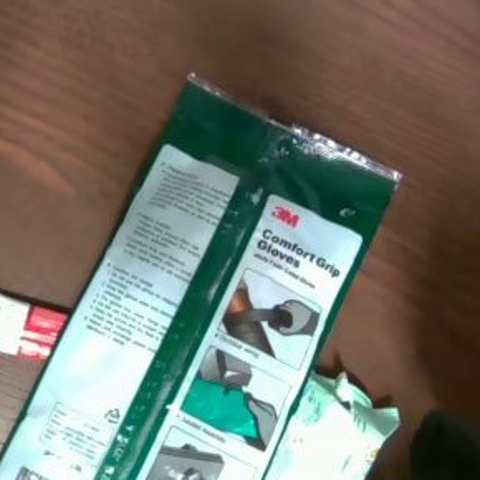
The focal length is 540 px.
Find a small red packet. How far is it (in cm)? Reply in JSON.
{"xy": [15, 325], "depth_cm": 30.4}
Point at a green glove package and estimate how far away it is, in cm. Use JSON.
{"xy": [133, 465], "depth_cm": 28.3}
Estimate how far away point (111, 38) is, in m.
0.337
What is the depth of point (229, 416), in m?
0.287
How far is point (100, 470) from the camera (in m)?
0.283
